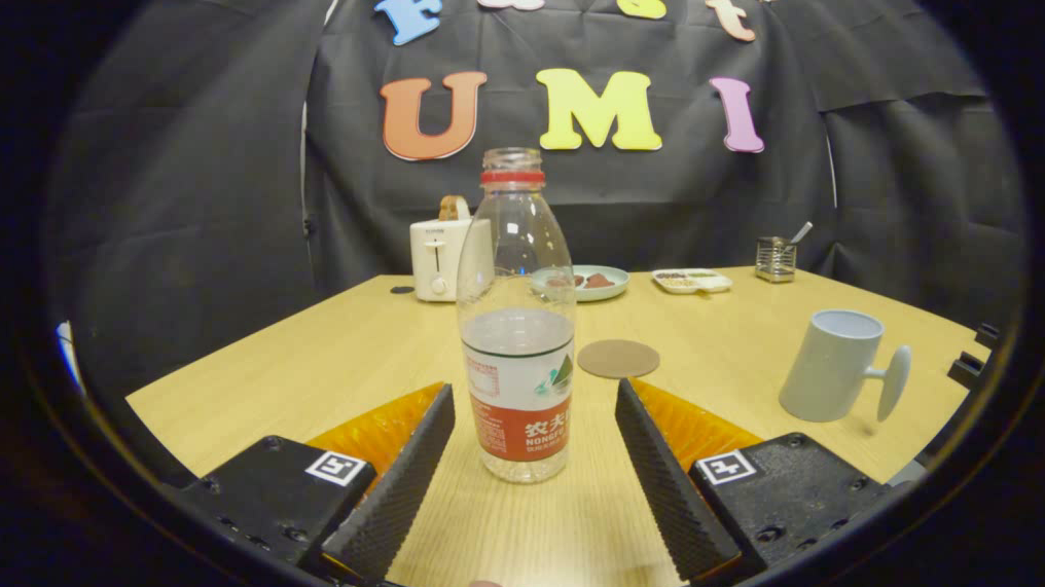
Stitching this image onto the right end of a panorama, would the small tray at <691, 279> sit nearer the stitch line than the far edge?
No
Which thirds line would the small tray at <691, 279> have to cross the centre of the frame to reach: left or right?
Left
